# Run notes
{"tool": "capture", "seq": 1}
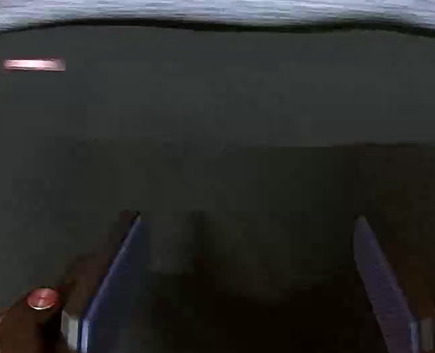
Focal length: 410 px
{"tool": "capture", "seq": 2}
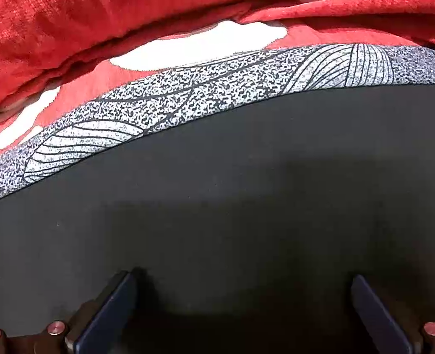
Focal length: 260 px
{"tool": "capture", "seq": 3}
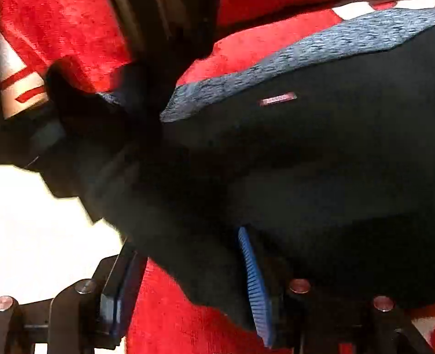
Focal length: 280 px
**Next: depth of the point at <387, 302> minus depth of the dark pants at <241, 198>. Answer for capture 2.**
approximately -0.049 m

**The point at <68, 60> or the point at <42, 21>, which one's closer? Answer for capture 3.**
the point at <42, 21>

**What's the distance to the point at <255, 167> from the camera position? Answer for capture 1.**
approximately 0.165 m

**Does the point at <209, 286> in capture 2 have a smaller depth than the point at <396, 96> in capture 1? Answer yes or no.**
yes

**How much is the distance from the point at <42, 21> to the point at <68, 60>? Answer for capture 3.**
approximately 0.054 m

